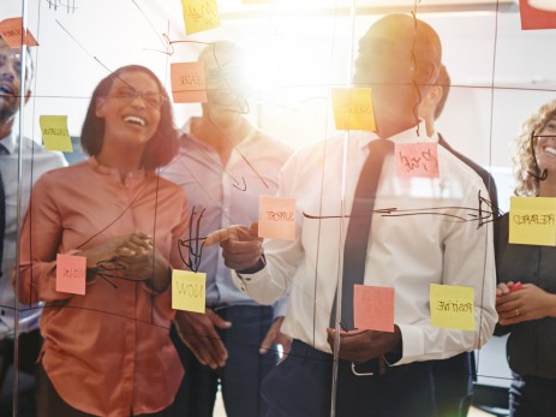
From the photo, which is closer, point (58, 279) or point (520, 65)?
point (520, 65)

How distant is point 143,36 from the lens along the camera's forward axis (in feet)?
5.84

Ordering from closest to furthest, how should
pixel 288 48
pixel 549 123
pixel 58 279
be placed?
pixel 549 123 < pixel 288 48 < pixel 58 279

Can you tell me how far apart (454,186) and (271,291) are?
0.46m

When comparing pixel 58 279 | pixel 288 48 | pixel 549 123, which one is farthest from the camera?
pixel 58 279

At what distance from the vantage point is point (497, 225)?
1.43 metres

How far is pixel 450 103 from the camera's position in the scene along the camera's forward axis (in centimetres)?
145

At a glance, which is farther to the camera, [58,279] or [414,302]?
[58,279]

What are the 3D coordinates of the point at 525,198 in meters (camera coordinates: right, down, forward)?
(0.45, -0.02, 1.39)

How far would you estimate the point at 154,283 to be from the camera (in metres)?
1.82

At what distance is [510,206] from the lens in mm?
1410

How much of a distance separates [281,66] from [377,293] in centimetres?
51

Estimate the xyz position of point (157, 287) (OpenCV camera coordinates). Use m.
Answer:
(-0.27, 0.18, 1.82)

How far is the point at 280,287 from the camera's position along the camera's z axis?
166 centimetres

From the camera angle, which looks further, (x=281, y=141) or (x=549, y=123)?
(x=281, y=141)

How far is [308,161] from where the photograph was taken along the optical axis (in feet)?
5.30

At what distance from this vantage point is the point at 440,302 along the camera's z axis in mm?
1499

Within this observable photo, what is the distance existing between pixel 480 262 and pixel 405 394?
1.03 feet

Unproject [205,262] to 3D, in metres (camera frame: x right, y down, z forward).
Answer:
(-0.16, 0.12, 1.76)

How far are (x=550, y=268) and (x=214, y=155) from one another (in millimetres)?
753

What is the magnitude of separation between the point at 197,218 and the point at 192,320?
23 cm

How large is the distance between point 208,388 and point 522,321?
0.75 meters

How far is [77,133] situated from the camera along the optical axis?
6.17ft
